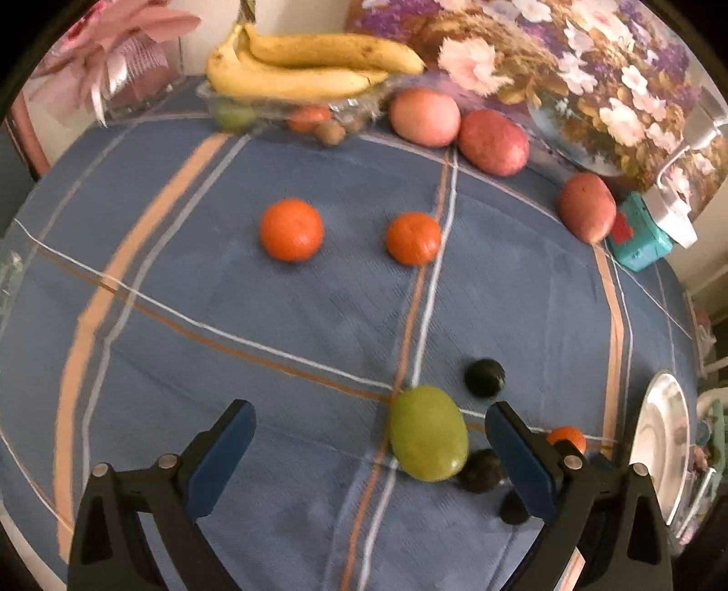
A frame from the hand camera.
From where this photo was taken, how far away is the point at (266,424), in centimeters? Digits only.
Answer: 13
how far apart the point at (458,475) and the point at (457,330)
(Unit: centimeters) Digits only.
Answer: 9
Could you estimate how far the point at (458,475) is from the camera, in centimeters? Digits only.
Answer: 14
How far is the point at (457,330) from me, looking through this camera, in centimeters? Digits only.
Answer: 17
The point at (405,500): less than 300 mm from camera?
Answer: Yes.
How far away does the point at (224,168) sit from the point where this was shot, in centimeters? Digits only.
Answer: 19
